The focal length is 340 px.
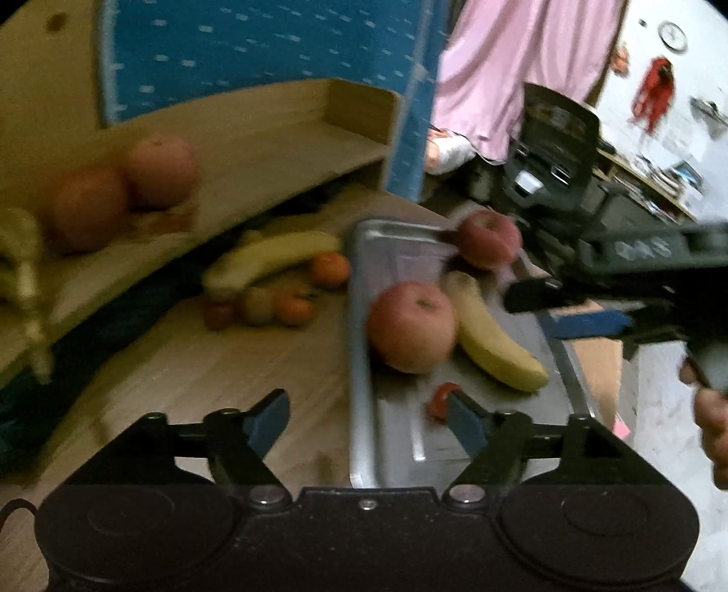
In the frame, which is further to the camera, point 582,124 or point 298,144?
point 582,124

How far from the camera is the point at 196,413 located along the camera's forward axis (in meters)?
0.198

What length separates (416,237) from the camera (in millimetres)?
369

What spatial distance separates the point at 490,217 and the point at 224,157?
279 millimetres

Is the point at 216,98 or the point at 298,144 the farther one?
the point at 298,144

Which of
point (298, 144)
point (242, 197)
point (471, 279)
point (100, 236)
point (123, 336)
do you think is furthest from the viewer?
point (298, 144)

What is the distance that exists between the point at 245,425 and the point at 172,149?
0.220 meters

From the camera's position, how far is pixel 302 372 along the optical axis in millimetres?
236

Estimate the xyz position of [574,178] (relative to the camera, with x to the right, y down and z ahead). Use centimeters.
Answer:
(82.6, -53.8, 109.6)

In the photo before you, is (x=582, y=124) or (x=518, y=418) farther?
(x=582, y=124)

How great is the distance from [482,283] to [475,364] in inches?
4.23

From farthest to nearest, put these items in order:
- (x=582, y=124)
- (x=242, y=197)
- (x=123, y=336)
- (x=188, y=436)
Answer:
(x=582, y=124) → (x=242, y=197) → (x=123, y=336) → (x=188, y=436)

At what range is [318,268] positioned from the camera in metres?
0.282

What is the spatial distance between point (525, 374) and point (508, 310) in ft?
0.246

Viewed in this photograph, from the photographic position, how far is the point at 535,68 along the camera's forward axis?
149.1 centimetres

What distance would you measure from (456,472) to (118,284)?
254mm

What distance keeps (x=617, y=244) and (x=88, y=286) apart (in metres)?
0.296

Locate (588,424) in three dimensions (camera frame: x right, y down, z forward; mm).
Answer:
(65, 33, 81)

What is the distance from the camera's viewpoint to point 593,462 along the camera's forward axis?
6.3cm

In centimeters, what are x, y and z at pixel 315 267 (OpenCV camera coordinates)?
(-4.4, -3.9, 28.4)

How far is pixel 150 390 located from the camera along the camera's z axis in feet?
0.656

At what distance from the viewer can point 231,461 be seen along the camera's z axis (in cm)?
6.9

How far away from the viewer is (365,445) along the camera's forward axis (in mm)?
192
